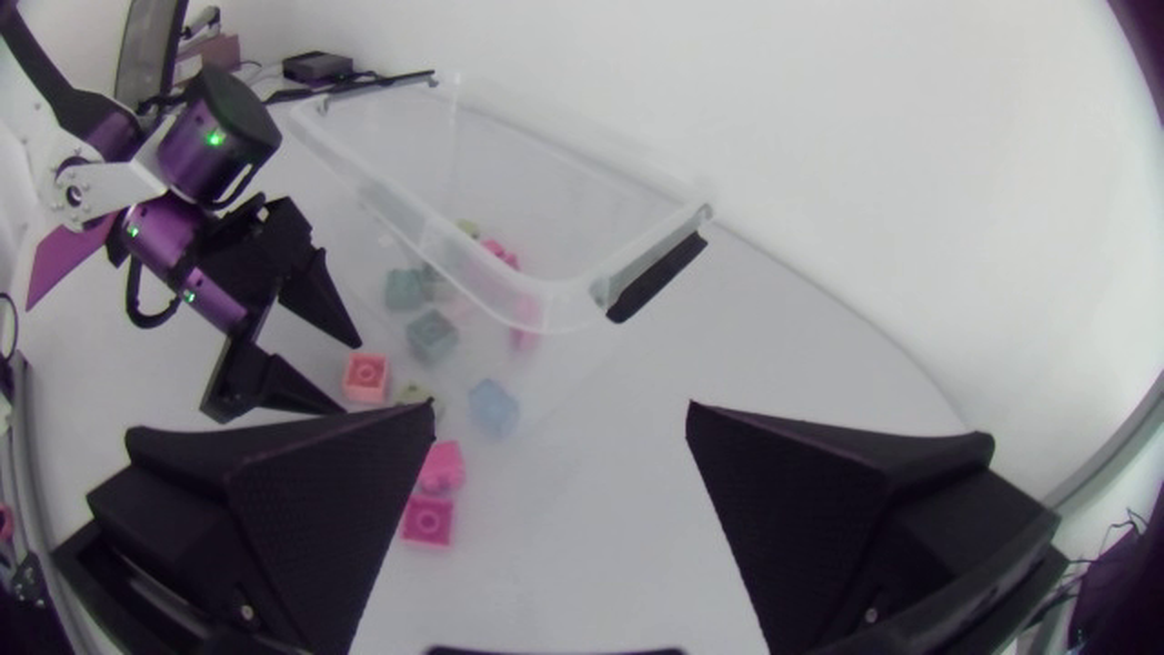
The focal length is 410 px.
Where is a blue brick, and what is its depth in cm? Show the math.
Location: (495, 410)
Endpoints: (472, 389), (514, 430)
Span in the image = √((514 − 472)² + (430 − 389)²) = 59 px
True span ≈ 4.1 cm
Distance from the camera = focal length × true span ÷ span in the image = 410 × 4.1 ÷ 59 = 28.5 cm
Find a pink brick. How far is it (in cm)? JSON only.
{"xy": [366, 375], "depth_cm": 28.4}
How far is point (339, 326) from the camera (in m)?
0.286
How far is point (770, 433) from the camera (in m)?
0.065
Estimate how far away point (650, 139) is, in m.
0.589
